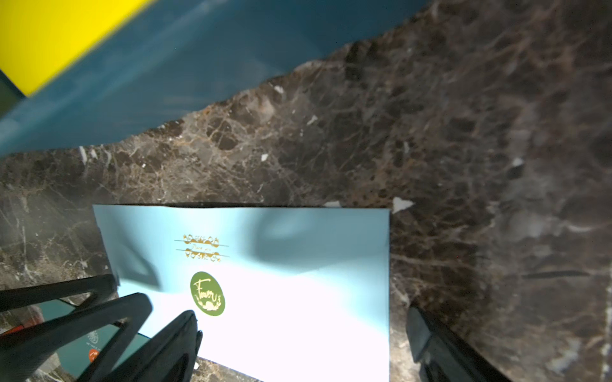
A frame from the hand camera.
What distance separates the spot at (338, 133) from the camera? 9 cm
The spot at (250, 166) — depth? 11 cm
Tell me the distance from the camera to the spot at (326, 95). 9 cm
